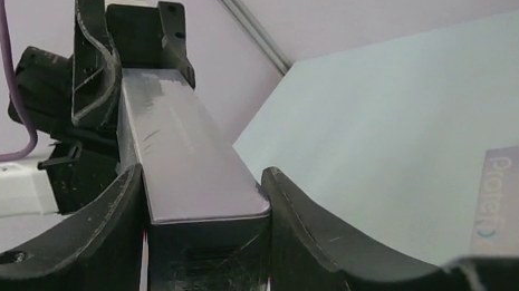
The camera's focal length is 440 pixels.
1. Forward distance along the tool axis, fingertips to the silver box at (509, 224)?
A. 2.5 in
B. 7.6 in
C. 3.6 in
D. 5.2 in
C. 3.6 in
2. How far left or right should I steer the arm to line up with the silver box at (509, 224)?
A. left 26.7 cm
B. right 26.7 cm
B. right 26.7 cm
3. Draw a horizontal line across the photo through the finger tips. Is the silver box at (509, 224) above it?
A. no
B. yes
A. no
